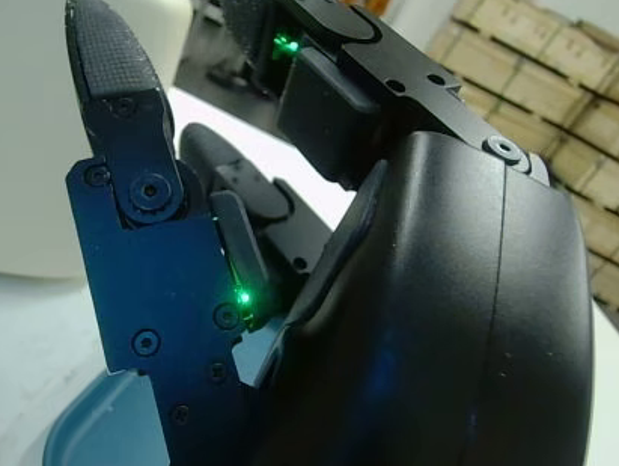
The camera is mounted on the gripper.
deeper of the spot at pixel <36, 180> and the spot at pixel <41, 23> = spot at pixel <36, 180>
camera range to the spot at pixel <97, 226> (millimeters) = 71
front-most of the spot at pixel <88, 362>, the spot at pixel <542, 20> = spot at pixel <88, 362>
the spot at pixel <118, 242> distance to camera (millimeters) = 71
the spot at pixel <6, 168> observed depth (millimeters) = 192
